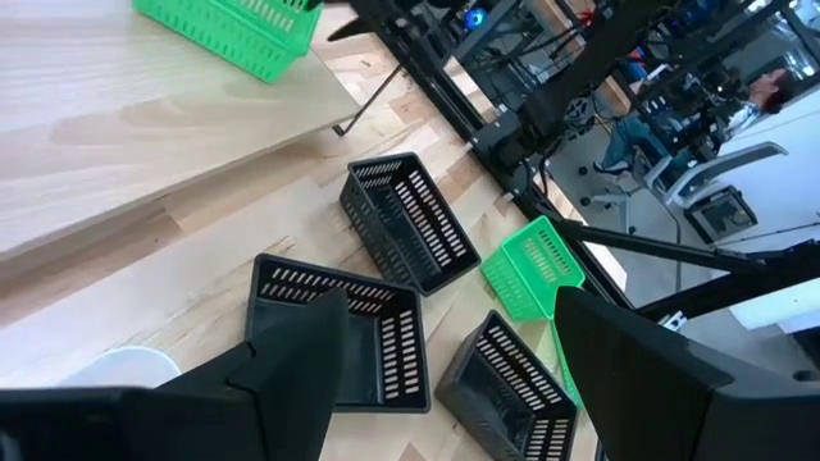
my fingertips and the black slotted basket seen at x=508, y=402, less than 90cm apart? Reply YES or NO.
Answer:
YES
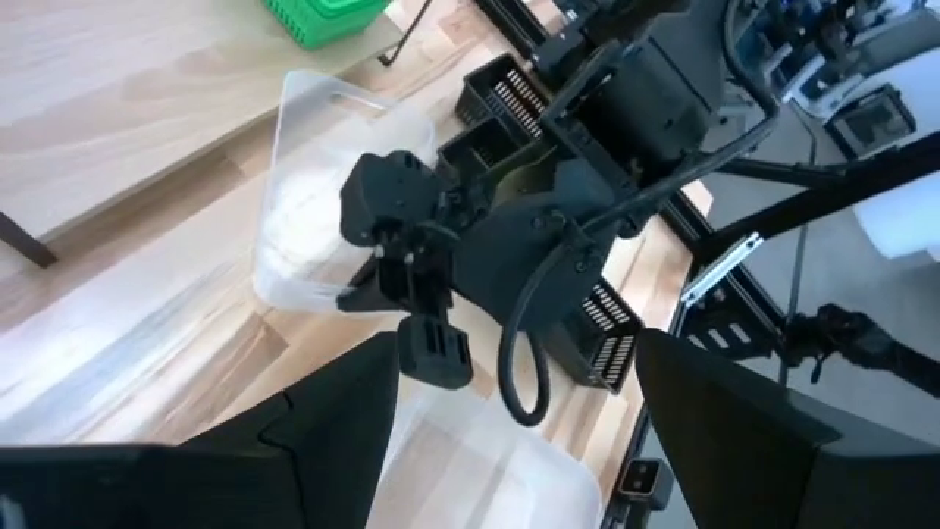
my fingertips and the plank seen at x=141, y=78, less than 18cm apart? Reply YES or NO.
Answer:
NO
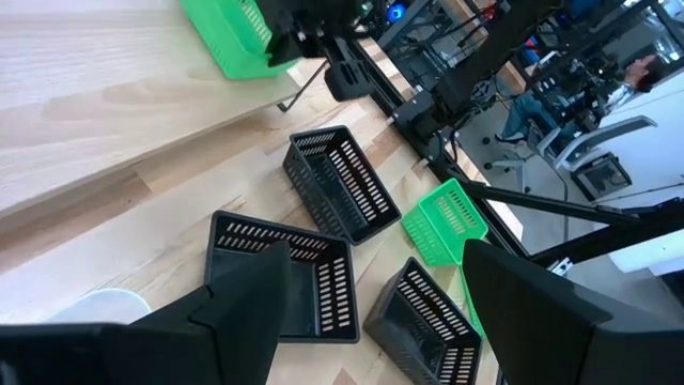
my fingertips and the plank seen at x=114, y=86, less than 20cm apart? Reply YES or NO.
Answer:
NO
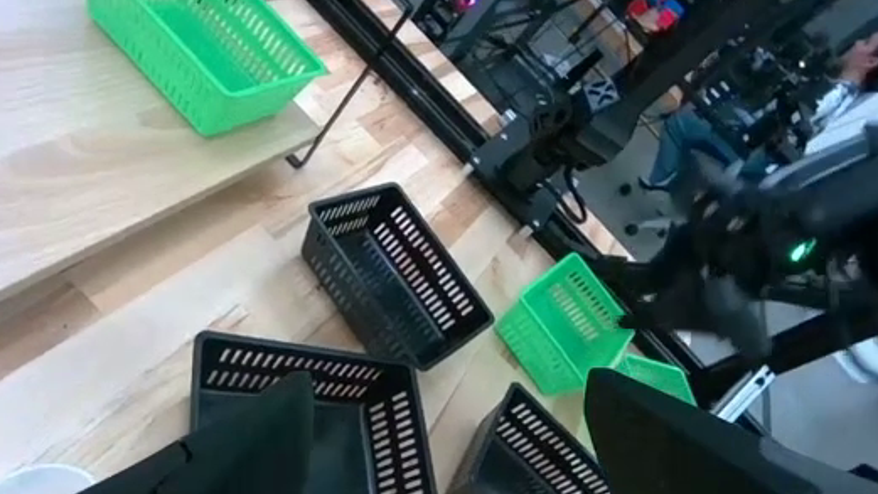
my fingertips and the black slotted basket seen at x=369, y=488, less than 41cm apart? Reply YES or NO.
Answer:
YES
